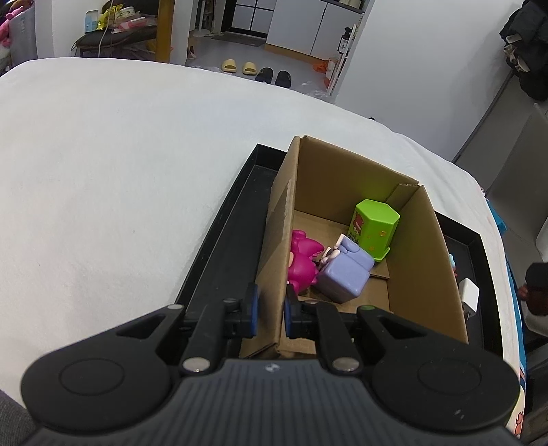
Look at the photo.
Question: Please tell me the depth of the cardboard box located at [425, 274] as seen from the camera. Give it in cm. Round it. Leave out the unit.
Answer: 20

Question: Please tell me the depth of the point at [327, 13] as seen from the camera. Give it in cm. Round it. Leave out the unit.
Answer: 171

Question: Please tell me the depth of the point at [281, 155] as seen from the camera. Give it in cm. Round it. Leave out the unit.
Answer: 33

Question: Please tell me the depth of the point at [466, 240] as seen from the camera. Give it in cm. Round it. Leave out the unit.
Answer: 35

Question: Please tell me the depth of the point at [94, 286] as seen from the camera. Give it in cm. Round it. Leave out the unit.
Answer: 20

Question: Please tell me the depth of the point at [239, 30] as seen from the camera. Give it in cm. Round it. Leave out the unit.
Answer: 241

